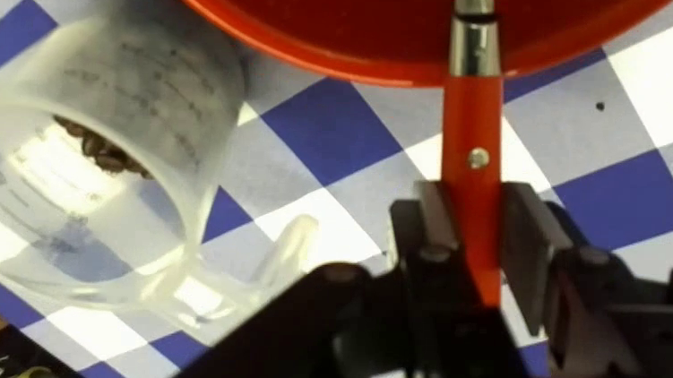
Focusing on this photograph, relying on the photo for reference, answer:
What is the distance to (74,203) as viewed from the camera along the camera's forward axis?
0.790 ft

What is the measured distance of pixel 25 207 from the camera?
22.7 cm

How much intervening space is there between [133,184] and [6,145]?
2.07 inches

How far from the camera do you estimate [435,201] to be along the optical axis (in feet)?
0.51

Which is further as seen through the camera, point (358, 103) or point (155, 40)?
point (358, 103)

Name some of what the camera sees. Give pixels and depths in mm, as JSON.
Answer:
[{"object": "cup", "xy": [171, 66], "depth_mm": 197}, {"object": "spoon", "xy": [476, 48], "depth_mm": 155}, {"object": "red bowl", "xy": [279, 9], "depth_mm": 177}]

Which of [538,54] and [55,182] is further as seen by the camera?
[55,182]

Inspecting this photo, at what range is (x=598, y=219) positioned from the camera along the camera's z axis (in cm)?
26.2

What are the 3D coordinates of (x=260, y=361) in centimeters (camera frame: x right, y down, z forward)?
(-1.1, 2.6, 10.0)

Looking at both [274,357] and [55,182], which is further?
[55,182]

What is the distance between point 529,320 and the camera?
0.14 meters

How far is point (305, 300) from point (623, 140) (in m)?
0.17

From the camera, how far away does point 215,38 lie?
0.23 meters

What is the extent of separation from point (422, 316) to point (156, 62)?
125 mm

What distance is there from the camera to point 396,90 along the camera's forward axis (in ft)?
0.78

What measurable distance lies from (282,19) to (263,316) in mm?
93

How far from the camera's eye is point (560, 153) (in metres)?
0.24

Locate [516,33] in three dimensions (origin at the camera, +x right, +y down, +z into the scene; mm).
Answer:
(47, -40, 167)
